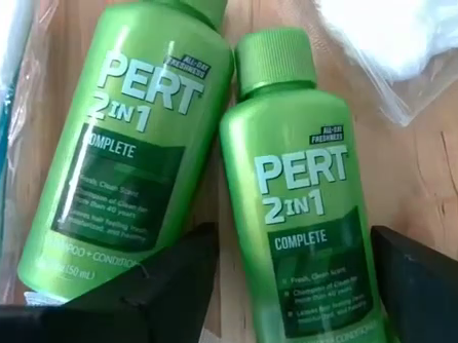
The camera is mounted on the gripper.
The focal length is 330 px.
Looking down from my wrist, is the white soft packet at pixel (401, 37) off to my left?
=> no
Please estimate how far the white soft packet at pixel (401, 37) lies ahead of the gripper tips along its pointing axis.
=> That'd be 0.006 metres.
